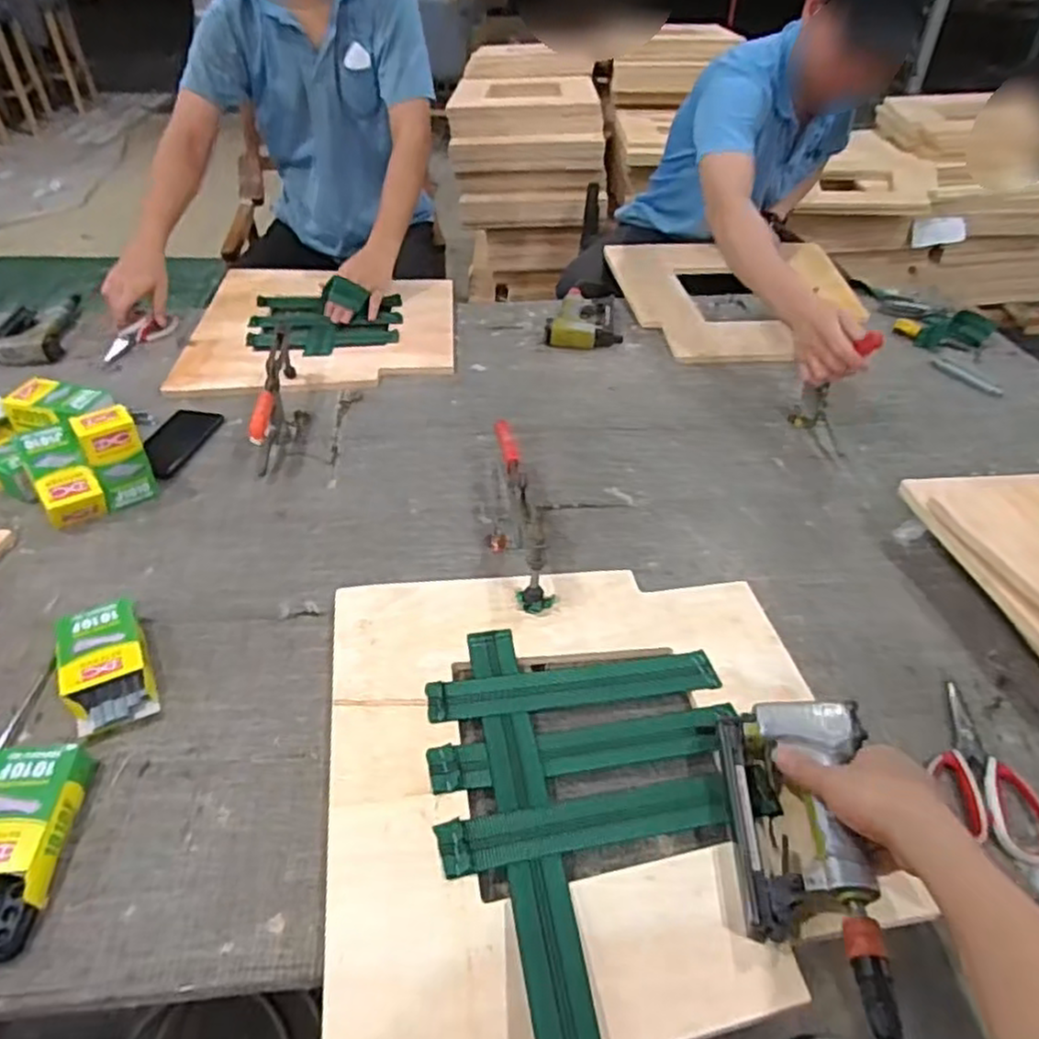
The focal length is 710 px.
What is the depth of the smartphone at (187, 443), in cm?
107.6
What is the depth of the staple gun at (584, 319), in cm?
137.2
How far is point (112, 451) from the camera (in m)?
0.905
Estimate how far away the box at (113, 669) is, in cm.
72.8
